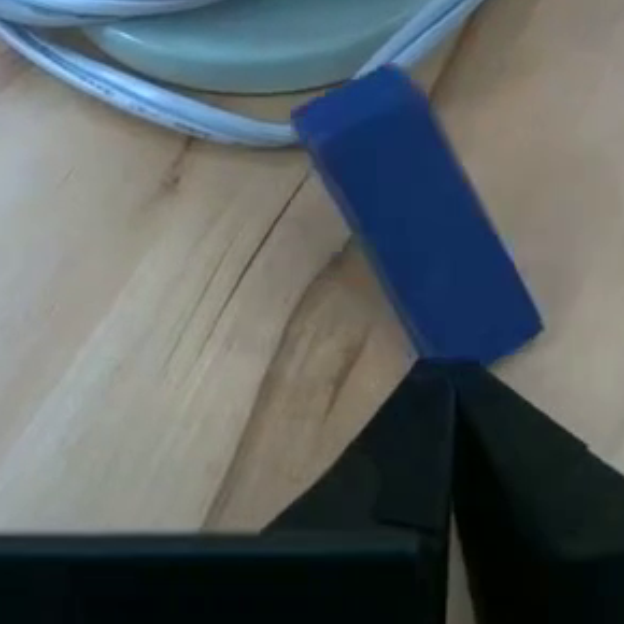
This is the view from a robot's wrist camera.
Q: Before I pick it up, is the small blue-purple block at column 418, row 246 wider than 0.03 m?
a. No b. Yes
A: a
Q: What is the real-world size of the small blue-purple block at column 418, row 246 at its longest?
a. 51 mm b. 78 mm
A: a
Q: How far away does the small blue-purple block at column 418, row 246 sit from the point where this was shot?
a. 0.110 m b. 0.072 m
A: a
